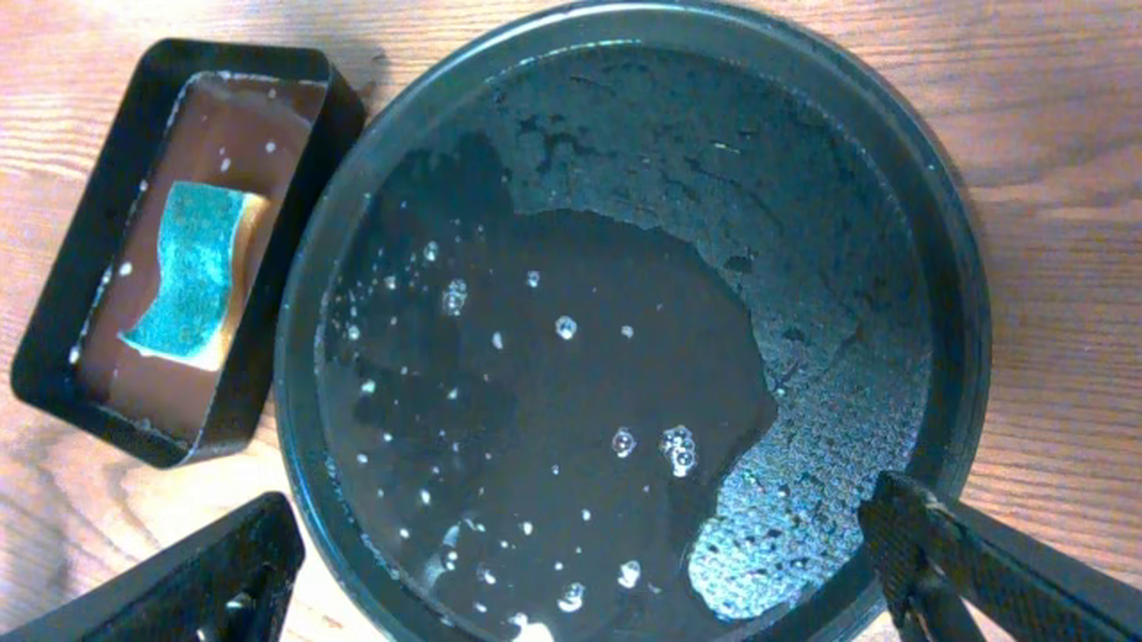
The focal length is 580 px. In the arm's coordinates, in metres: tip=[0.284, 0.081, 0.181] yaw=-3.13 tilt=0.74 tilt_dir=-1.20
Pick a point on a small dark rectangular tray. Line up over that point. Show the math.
Small dark rectangular tray: pixel (250, 132)
Spot straight below the gripper: (692, 493)
Gap right in the image: about -0.292 m
Gap up in the image: about 0.238 m
Image right, in the arm's axes = (cos(yaw), sin(yaw)) = (cos(-3.13), sin(-3.13)) = (-1.000, -0.012)
Image up, in the arm's axes = (-sin(yaw), cos(yaw)) = (0.012, -1.000)
Move = gap right * image right + gap up * image up = -0.292 * (-1.000, -0.012) + 0.238 * (0.012, -1.000) = (0.295, -0.234) m
Goal = tip + move = (0.284, 0.081) + (0.295, -0.234) = (0.579, -0.153) m
Distance to move = sqrt(0.295^2 + (-0.234)^2) = 0.377 m
Already lined up (within 0.02 m)? 0.377 >= 0.02, so no
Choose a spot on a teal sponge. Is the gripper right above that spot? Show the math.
Teal sponge: pixel (193, 268)
Spot straight below the gripper: (692, 493)
Gap right in the image: about -0.302 m
Gap up in the image: about 0.134 m
Image right, in the arm's axes = (cos(yaw), sin(yaw)) = (cos(-3.13), sin(-3.13)) = (-1.000, -0.012)
Image up, in the arm's axes = (-sin(yaw), cos(yaw)) = (0.012, -1.000)
Move = gap right * image right + gap up * image up = -0.302 * (-1.000, -0.012) + 0.134 * (0.012, -1.000) = (0.304, -0.130) m
Goal = tip + move = (0.284, 0.081) + (0.304, -0.130) = (0.588, -0.049) m
Distance to move = sqrt(0.304^2 + (-0.130)^2) = 0.331 m
Lined up (within 0.02 m)? 0.331 >= 0.02, so no
